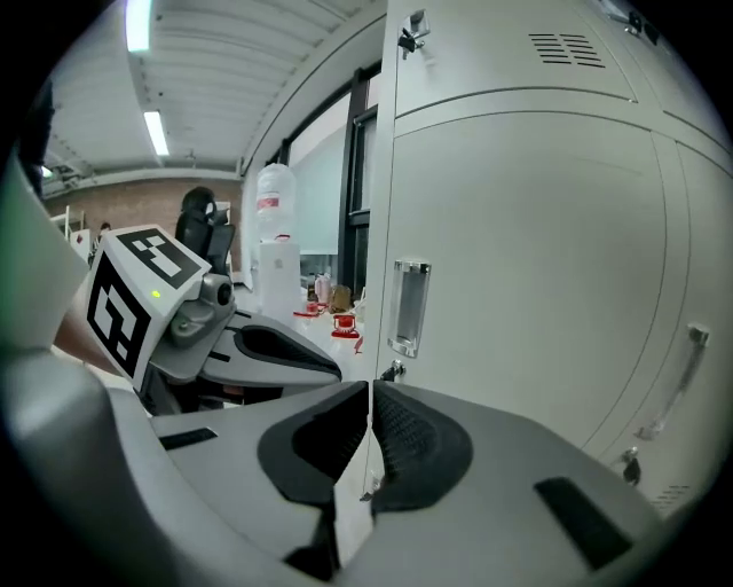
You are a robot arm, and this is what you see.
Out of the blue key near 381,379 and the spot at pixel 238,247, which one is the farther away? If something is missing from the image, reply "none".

none

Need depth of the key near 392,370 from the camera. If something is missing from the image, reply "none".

~21.9 centimetres

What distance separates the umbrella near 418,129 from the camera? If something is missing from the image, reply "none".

none

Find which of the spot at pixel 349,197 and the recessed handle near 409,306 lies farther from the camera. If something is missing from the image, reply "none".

The spot at pixel 349,197

